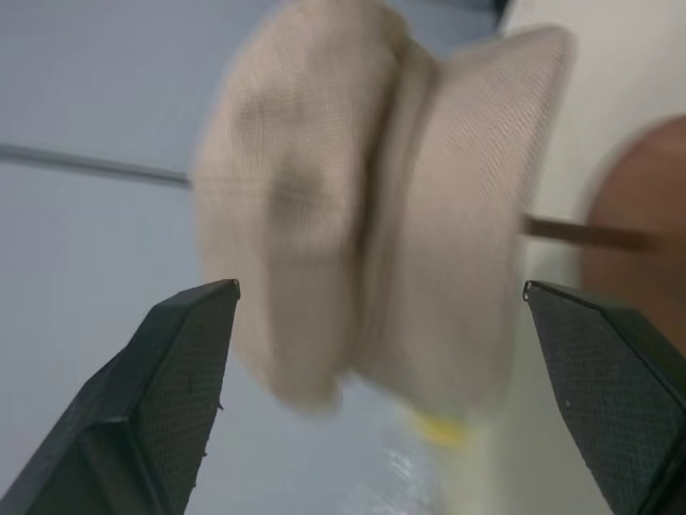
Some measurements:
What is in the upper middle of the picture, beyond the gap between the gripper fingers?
A folded beige cloth
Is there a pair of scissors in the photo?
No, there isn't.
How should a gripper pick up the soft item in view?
Pinch a fold of the fabric gently between the fingers and lift it slowly.
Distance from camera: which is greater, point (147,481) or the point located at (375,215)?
The point located at (375,215).
